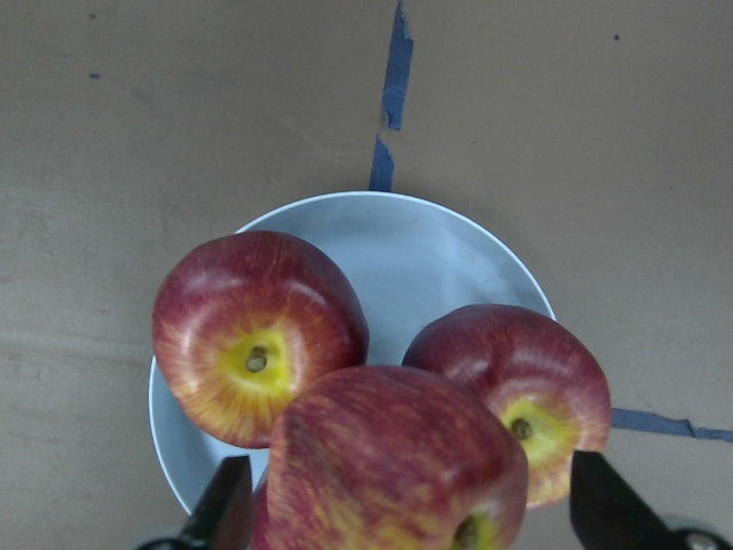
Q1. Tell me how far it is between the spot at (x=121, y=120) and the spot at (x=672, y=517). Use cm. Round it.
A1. Approx. 32cm

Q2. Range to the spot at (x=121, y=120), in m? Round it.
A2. Approx. 0.22m

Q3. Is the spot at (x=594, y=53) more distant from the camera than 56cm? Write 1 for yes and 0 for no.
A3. 0

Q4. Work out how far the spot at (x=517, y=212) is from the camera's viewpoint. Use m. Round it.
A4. Approx. 0.24m

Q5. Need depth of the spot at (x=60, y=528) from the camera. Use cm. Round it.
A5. Approx. 25cm

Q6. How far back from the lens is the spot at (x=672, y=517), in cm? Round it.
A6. Approx. 27cm

